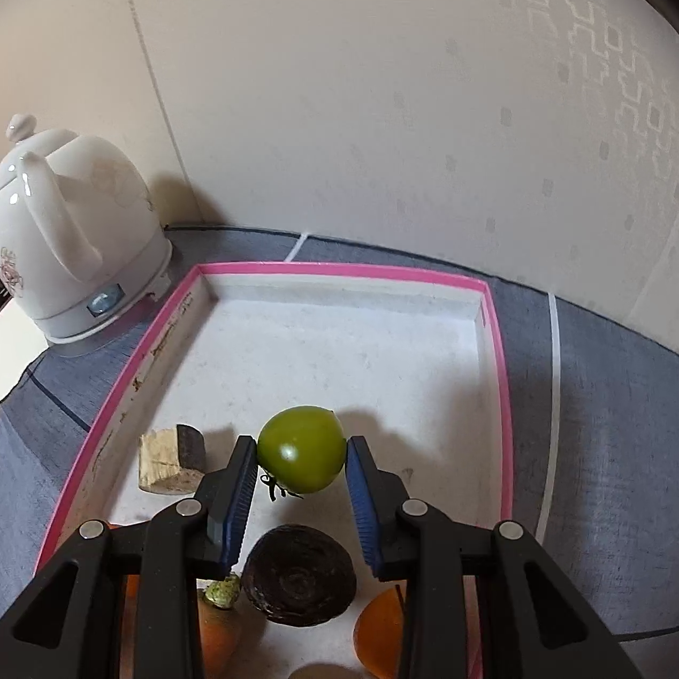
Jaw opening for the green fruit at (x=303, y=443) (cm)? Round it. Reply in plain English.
In reality, the green fruit at (x=303, y=443) is 3 cm wide.

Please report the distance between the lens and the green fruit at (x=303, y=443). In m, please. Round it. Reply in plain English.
Along the camera's viewing axis, the green fruit at (x=303, y=443) is 0.11 m out.

